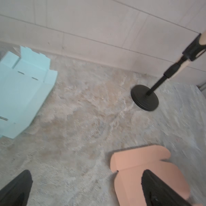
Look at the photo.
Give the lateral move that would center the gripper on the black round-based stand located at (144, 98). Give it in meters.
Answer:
Something like 0.224 meters to the right.
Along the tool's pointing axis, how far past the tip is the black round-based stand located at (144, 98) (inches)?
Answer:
The black round-based stand located at (144, 98): 13.4 inches.
